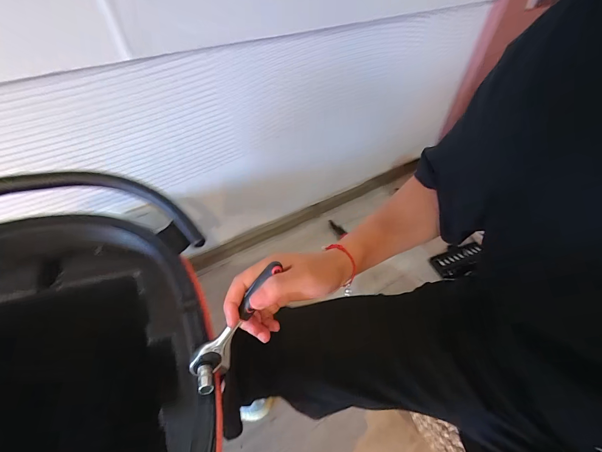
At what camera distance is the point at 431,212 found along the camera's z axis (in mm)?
378

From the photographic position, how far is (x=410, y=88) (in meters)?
1.144

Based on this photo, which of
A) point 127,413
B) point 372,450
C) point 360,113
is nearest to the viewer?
point 127,413

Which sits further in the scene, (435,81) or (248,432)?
(435,81)

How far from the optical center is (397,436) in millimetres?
765

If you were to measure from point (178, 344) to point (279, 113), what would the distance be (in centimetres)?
70.8

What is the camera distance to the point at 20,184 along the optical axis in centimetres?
35.4

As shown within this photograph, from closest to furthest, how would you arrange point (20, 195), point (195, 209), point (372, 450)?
point (20, 195)
point (372, 450)
point (195, 209)

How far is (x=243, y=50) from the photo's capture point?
2.217ft

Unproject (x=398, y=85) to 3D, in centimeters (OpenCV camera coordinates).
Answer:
(35.5, -51.1, 110.5)

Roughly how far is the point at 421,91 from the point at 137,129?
40.31 inches

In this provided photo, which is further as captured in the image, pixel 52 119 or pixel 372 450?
pixel 372 450

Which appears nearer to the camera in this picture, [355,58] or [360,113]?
[355,58]

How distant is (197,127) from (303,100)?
0.321 metres

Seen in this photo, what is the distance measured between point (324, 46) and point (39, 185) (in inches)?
28.14

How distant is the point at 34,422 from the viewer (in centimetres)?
50.7

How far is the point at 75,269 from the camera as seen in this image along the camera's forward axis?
0.345 meters

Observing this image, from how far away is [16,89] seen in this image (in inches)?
20.36

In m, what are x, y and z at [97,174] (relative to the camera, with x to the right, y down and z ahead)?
(-0.256, -0.065, 0.383)

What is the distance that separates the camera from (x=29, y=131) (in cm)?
56.8

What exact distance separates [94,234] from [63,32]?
49.6cm

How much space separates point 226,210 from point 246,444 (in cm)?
63.1

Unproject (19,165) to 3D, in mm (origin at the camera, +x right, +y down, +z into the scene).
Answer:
(-554, -120, 597)
